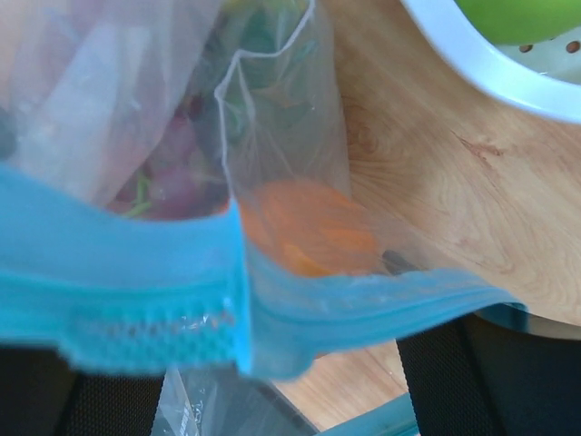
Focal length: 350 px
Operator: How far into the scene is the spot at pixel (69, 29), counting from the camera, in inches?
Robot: 7.5 in
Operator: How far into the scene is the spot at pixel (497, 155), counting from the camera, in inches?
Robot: 7.5 in
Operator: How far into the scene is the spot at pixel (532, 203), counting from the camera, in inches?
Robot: 7.5 in
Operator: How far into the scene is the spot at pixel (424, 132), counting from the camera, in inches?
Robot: 7.8 in
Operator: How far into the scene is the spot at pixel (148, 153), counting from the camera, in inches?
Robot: 7.6 in
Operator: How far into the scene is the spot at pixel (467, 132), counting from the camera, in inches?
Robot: 7.6 in
